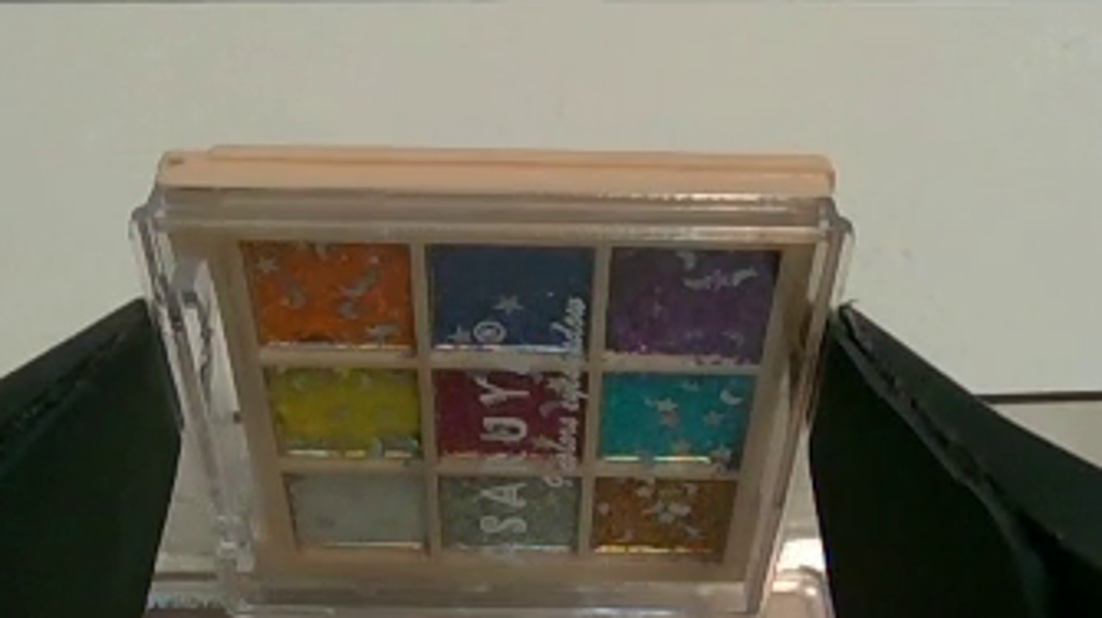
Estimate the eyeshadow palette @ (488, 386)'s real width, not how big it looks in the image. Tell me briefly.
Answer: The eyeshadow palette @ (488, 386) is approximately 70 mm in width.
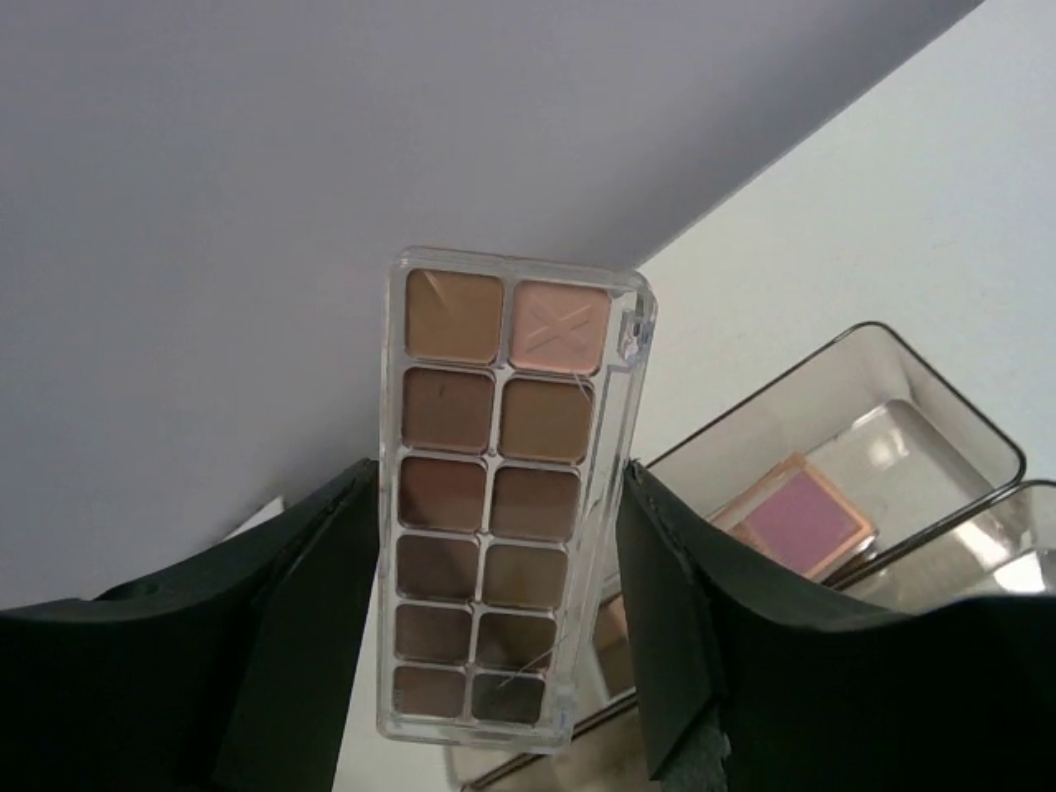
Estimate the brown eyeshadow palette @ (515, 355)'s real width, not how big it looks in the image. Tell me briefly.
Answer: The brown eyeshadow palette @ (515, 355) is approximately 50 mm in width.
